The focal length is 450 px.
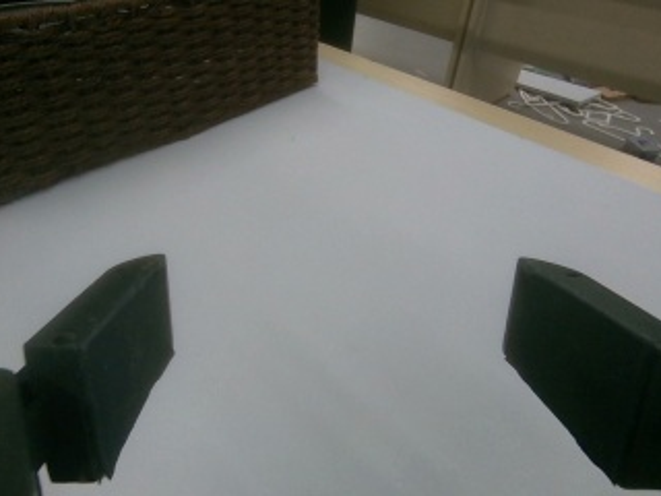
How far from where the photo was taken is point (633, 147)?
1.80 meters

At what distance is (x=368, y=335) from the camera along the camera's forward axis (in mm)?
256

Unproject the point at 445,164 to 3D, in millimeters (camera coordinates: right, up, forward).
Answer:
(99, 73, 400)

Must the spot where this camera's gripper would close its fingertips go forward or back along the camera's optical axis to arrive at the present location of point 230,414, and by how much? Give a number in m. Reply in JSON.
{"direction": "forward", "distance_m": 0.101}

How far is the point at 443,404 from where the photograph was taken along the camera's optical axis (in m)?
0.23

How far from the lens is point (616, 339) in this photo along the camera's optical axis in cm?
7.6

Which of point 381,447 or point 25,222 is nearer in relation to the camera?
point 381,447

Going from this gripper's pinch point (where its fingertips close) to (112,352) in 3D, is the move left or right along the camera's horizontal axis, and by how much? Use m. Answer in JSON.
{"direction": "left", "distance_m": 0.036}

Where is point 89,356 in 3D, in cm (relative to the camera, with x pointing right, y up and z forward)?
(-3.6, -1.6, 6.4)

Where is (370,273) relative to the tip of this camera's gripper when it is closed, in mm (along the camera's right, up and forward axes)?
(25, -10, 180)

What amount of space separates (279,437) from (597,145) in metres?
0.45

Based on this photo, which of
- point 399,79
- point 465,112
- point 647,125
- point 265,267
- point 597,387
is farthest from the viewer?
point 647,125

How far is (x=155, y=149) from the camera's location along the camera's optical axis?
38.8cm

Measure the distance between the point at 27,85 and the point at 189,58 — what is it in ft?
0.43

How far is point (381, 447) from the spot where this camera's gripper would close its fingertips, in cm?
13.0

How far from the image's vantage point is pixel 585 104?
2121 mm

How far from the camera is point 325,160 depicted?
39.3 centimetres

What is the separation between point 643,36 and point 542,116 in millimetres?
670

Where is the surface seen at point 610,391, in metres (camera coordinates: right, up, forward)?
(0.045, -0.023, 0.076)

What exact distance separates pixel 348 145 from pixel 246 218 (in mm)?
136

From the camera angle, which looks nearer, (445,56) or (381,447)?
(381,447)

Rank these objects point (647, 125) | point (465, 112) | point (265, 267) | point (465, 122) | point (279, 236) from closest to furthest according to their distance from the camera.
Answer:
point (265, 267) → point (279, 236) → point (465, 122) → point (465, 112) → point (647, 125)

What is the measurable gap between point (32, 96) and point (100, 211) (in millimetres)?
90

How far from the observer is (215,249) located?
0.981 ft

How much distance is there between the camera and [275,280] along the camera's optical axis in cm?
28.2

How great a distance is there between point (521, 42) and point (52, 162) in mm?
1628

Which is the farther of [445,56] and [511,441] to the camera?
[445,56]
